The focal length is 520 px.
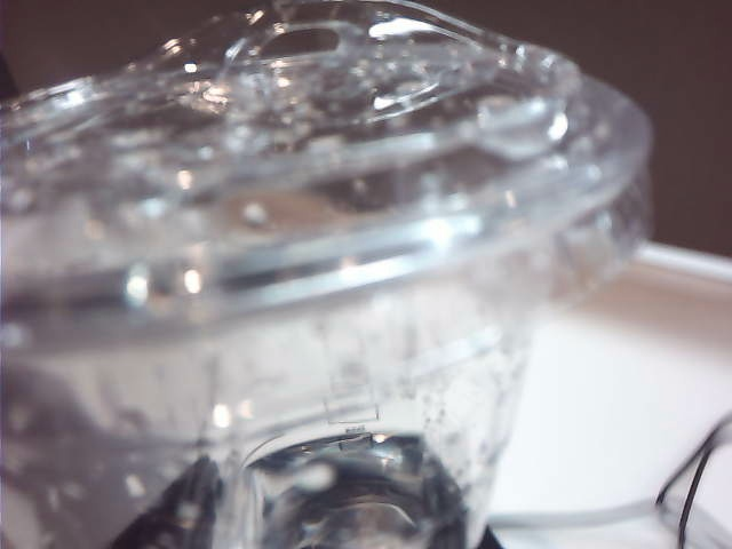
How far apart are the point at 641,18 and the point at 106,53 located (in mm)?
642

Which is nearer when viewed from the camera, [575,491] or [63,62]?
[575,491]

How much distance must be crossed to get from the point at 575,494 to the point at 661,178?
0.836 feet

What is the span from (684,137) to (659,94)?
0.123ft

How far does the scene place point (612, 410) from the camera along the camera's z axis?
0.333 meters

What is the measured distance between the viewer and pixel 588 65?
0.388m

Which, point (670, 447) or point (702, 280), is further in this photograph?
point (702, 280)

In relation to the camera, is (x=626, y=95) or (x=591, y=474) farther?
(x=626, y=95)

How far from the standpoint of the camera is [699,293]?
16.89 inches

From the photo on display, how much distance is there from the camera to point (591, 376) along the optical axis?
0.358m

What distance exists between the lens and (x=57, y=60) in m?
0.764

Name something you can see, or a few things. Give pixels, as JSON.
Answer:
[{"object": "cup", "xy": [320, 287]}]

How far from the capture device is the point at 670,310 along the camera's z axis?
41.3cm

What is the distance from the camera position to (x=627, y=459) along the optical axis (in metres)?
0.301

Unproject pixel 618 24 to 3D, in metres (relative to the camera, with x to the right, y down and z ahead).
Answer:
(0.171, -0.173, 0.363)

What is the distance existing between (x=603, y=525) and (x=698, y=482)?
0.064 m

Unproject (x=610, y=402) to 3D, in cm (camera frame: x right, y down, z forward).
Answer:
(15.4, 8.4, 33.8)

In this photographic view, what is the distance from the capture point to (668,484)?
286 mm
